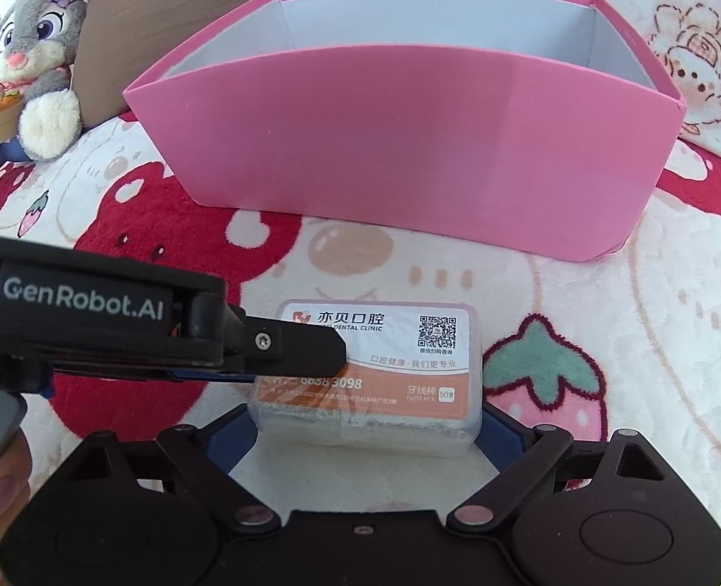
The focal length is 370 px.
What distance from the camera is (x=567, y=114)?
0.112 meters

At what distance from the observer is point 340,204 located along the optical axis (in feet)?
0.689

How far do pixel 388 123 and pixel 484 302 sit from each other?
9.7 cm

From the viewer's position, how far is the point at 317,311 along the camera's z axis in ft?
0.463

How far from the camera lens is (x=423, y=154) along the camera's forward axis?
0.518 feet

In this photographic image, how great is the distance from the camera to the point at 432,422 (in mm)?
110

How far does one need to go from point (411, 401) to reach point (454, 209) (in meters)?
0.107

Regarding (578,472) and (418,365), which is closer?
(578,472)

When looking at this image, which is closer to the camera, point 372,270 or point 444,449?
point 444,449

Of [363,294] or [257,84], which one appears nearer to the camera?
[257,84]

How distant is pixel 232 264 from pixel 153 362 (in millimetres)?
161

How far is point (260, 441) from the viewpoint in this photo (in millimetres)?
156

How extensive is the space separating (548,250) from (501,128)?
0.254 ft

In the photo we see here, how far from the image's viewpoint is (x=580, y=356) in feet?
0.496

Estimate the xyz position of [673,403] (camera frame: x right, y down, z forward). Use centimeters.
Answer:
(15.1, 4.9, 12.5)

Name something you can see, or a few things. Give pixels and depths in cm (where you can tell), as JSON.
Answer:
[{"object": "grey plush rabbit", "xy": [32, 63]}, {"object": "pink storage box", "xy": [407, 143], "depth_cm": 15.6}, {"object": "clear plastic floss-pick box", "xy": [367, 373]}]

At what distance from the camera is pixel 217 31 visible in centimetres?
22.1

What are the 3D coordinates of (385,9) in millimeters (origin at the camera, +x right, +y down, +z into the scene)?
(21, -252, 258)
